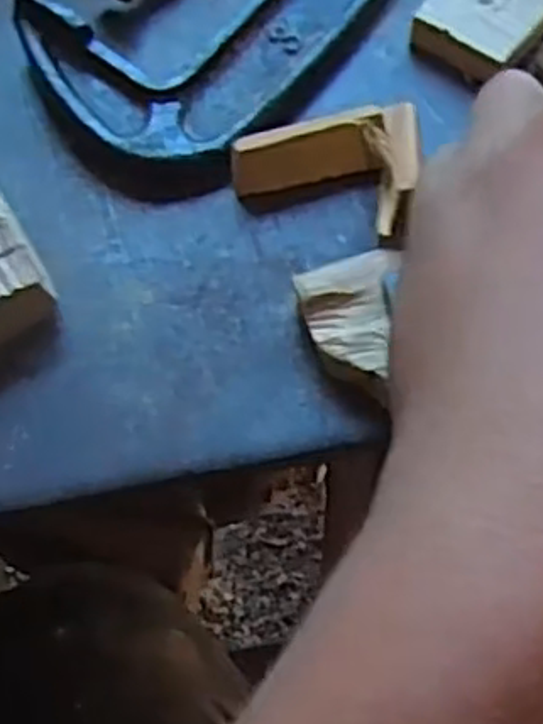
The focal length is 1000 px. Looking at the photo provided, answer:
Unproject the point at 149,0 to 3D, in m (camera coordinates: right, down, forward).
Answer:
(-0.040, -0.118, 0.344)

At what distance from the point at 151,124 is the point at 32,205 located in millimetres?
42

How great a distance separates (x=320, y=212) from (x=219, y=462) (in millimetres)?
85

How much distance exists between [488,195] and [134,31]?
16.7cm

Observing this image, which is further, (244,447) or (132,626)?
(132,626)

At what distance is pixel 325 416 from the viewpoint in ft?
0.886

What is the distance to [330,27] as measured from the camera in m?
0.323

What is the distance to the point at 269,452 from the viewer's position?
0.879 ft

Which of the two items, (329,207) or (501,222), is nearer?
(501,222)

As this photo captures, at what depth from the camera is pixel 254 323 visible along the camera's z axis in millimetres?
284

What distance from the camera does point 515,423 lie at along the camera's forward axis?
185mm

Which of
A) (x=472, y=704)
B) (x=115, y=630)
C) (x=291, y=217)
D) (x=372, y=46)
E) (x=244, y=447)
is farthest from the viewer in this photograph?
(x=115, y=630)

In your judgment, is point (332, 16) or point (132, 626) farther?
point (132, 626)

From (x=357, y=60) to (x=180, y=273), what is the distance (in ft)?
0.314

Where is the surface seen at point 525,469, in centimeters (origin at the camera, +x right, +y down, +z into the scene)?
(4.6, 2.0, 18.0)

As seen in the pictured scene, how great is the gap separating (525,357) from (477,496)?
0.092 feet

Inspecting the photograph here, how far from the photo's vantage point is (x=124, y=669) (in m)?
0.459

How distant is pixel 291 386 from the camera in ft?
0.899

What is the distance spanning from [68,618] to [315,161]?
249 millimetres

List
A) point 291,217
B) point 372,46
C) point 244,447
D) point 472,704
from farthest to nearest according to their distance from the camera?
point 372,46, point 291,217, point 244,447, point 472,704

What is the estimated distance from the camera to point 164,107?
307mm

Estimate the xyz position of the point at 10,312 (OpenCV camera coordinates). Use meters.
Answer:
(-0.073, -0.013, 0.284)

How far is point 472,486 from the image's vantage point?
0.608 ft
